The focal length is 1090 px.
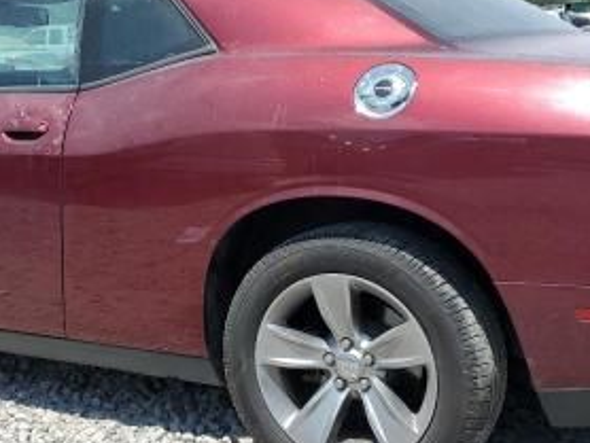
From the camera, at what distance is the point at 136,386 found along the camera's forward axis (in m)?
4.22

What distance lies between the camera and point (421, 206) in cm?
296

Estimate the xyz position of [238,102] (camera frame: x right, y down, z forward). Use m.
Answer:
(-0.16, -0.35, 3.19)

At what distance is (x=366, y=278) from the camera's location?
3.06m

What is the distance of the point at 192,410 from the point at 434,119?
162cm

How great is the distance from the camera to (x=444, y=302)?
2.97 m

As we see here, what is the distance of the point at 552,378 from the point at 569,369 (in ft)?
0.17

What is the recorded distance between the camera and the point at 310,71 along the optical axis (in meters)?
3.13

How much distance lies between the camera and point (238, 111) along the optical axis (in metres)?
3.18

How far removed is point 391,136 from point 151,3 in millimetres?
1036

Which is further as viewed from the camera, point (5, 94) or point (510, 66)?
point (5, 94)

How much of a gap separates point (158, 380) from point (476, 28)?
1832 mm

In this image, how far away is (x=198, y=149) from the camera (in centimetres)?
324

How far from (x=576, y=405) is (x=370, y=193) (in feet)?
2.61

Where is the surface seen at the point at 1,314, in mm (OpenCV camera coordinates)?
(-1028, 326, 3769)

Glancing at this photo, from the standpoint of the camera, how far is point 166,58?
344cm

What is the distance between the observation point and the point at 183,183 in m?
3.28

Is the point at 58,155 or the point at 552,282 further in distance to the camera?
the point at 58,155

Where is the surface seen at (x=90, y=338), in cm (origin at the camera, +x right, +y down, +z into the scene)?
(-68, 39, 361)

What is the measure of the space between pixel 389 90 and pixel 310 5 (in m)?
0.46
